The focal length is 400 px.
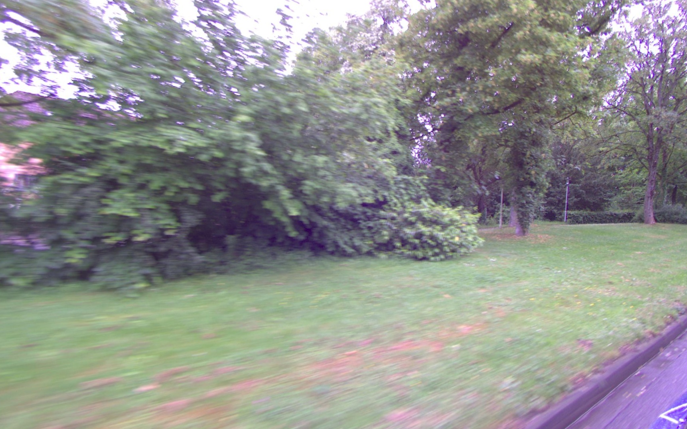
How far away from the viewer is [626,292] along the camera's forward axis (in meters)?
6.78

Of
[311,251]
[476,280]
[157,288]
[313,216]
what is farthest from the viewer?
[311,251]

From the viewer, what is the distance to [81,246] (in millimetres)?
6448

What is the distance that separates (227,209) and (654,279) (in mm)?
9630

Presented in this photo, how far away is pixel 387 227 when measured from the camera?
1061 cm

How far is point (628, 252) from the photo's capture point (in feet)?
40.9

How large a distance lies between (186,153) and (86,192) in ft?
5.18

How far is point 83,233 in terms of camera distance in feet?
20.0

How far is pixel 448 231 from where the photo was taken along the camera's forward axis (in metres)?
10.2

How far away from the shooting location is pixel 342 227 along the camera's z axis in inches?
412

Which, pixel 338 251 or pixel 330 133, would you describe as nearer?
pixel 330 133

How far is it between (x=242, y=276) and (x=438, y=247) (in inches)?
203

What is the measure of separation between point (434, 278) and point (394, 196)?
337 centimetres

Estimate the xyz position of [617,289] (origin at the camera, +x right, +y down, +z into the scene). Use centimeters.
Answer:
(498, 131, 709)

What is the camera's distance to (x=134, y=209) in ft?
19.5

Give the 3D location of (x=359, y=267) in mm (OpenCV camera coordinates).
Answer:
(373, 1134, 8818)

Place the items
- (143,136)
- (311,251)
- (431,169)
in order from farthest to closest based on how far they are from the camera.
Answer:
(431,169), (311,251), (143,136)

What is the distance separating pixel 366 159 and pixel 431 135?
3706mm

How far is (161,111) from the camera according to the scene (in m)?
6.03

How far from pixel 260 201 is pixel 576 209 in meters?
36.5

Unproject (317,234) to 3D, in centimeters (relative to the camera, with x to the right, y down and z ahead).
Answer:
(-63, 46, 970)

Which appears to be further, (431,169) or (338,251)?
(431,169)

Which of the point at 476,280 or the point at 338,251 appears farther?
the point at 338,251
